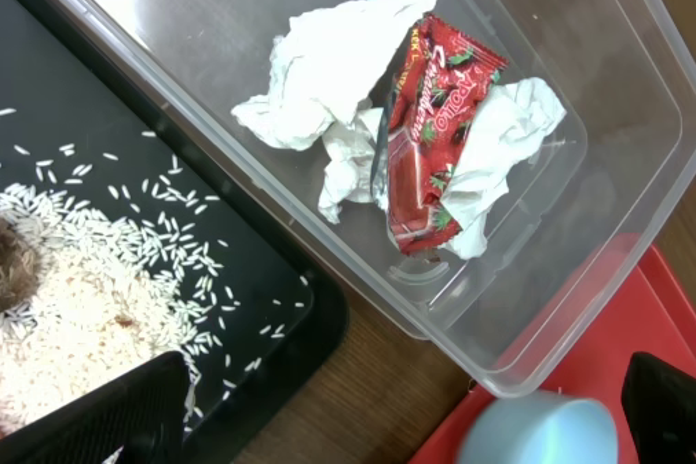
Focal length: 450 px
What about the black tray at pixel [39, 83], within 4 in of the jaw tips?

No.

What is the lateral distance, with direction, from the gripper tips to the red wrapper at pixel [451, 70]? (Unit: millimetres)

23 mm to the right.

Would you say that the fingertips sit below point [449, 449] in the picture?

No.

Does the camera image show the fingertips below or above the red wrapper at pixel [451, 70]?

Below.

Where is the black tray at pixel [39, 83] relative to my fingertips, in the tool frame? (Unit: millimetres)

169 mm to the left; 39 mm up; 136 mm forward.

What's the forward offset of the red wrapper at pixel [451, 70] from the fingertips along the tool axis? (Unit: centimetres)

Approximately 18.1 cm.

